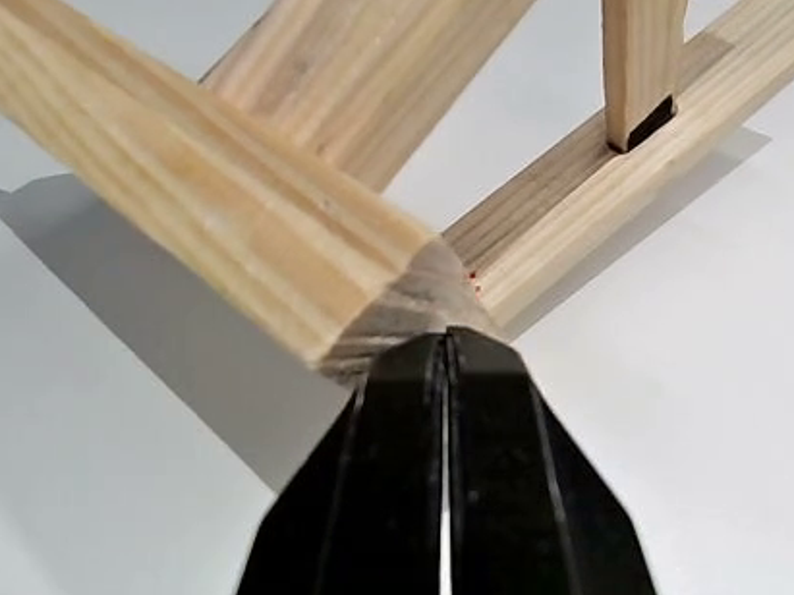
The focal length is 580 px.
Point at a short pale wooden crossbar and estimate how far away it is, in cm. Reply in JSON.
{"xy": [254, 169], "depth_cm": 10.7}
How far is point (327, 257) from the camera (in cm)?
9.8
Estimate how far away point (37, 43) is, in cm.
12.9
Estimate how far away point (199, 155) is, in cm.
10.9
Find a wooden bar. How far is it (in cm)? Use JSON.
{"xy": [335, 273], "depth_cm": 9.7}
